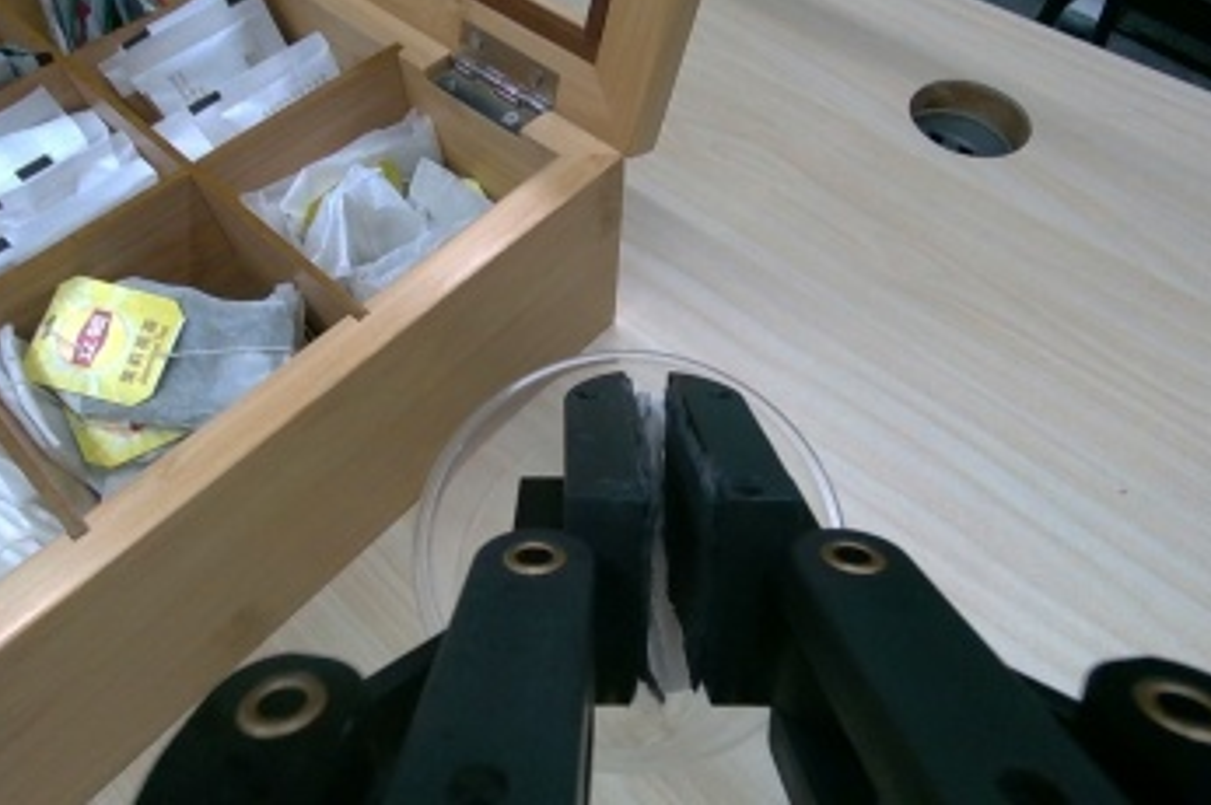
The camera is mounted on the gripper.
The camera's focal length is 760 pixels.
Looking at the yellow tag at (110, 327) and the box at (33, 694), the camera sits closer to the box.
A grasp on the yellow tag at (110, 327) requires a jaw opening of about 3.1 centimetres.
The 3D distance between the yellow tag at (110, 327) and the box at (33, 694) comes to 8.3 centimetres.
